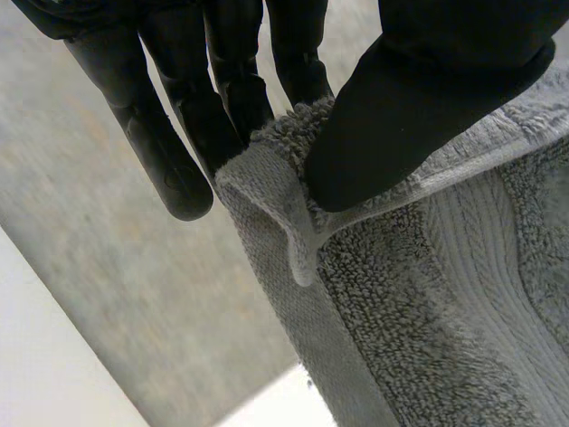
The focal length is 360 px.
- Distance (the surface at (342, 52), the surface at (211, 222)): 17.8 in
- more remote of the surface at (61, 131) and the surface at (342, 52): The surface at (342, 52)
- the surface at (51, 101) ↔ the surface at (159, 327) distance: 18.1 in
- sensor-to-surface at (211, 222) distance: 27.3 in
- straight-line distance the surface at (71, 92) to the surface at (283, 393): 26.7 in
- the surface at (283, 393) distance from viewpoint: 25.8 in
